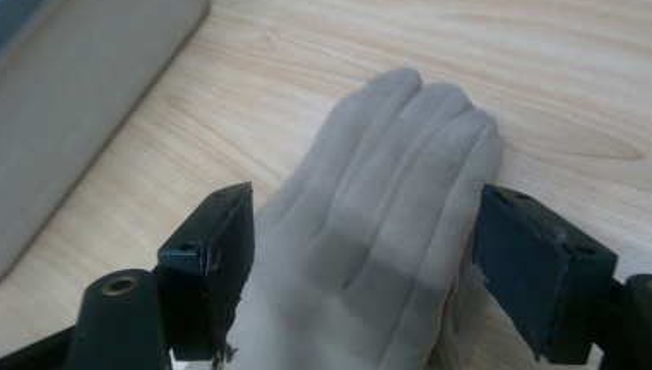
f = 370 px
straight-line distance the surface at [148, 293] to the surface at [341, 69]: 169 millimeters
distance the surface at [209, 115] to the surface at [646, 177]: 210 millimeters
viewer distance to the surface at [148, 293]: 63 millimeters
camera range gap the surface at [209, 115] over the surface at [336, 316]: 87 millimeters
